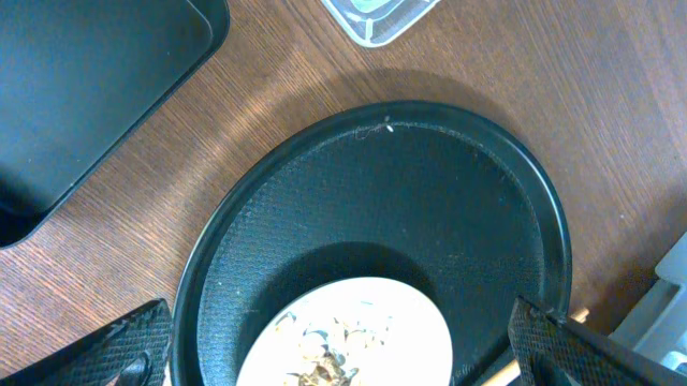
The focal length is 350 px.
State the up/down offset of the shallow black rectangular tray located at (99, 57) from the gripper's pointing line in the gripper frame. Reply in plain English.
That's 5.4cm up, gripper frame.

What's the sideways correction so the jaws line up with the shallow black rectangular tray? Reply in plain English.
Should be 14.8cm left.

Distance the end effector must still advance to draw level with the shallow black rectangular tray? Reply in plain English.
Estimated 15.2cm.

